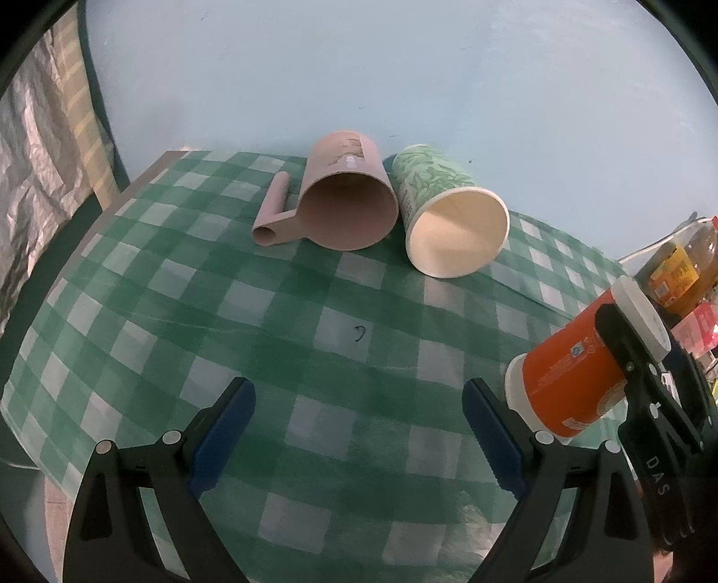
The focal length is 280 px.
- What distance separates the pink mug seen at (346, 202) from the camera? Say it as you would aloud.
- twenty-three centimetres
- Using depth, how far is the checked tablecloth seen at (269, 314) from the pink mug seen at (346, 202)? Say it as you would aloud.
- twelve centimetres
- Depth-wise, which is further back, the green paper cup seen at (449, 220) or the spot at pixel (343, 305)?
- the green paper cup seen at (449, 220)
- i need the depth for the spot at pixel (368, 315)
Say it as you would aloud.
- nineteen centimetres
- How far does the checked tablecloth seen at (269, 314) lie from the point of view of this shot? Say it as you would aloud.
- eighteen centimetres
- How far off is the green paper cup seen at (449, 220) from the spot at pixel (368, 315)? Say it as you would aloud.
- twelve centimetres
